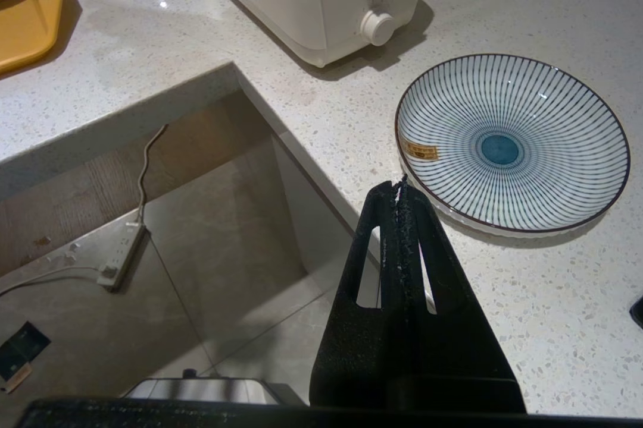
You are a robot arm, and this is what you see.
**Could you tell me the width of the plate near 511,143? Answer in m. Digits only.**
0.183

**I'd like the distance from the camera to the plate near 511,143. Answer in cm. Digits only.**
33.0

